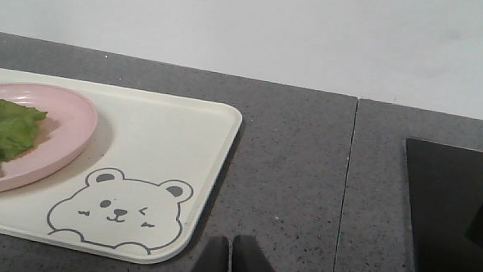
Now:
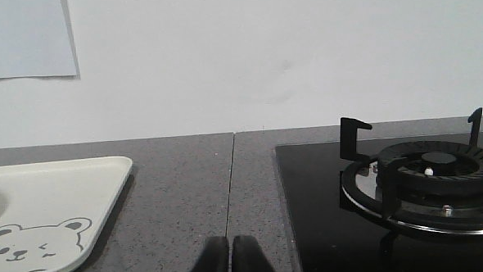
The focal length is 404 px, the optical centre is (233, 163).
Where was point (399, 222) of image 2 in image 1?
out of view
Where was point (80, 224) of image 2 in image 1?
[181, 191]
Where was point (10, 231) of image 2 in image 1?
[113, 178]
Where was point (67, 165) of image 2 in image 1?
[175, 100]
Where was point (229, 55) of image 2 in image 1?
[384, 7]
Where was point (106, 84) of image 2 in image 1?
[231, 11]
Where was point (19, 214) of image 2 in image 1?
[122, 155]
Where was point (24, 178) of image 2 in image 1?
[131, 105]
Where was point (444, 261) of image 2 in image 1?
out of view
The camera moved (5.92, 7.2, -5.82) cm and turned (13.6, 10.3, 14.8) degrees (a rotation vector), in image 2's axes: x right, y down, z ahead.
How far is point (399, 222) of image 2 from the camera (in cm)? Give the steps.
Same point in image 1: out of view, so can't triangulate
Depth ≈ 35.6 cm
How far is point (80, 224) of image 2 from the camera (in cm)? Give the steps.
Same point in image 1: (181, 191)
Lens distortion: small
Without the rotation = (181, 191) rotated by (-13.6, -10.3, -14.8) degrees = (123, 317)
Parallax in y = 317 − 224 = 93 px
Pixels from centre = 317 − 163 = 154 px
Depth = (focal length × move down − pixels from centre × move ahead) ÷ parallax = (404 × 7.2 − 154 × (-5.82)) ÷ 93 = (2908.8 − (-896.28)) ÷ 93 = 3805.08 ÷ 93 = 40.9 cm
